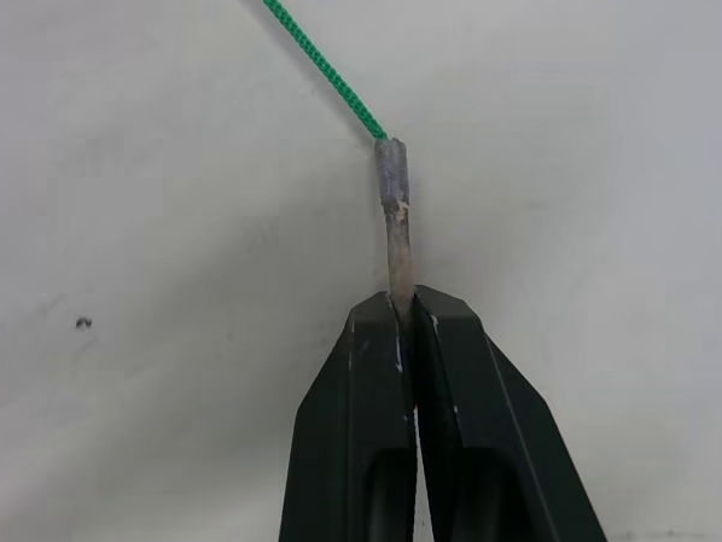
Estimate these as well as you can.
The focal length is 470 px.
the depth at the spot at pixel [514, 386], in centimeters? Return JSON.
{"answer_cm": 6.7}

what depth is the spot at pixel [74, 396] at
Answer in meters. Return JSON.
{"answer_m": 0.091}

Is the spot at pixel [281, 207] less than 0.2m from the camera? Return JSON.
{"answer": true}

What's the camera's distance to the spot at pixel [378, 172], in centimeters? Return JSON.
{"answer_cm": 10.0}

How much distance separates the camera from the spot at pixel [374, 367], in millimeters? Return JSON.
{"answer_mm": 68}

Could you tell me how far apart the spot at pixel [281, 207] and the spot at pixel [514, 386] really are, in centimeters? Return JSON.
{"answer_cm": 6.0}

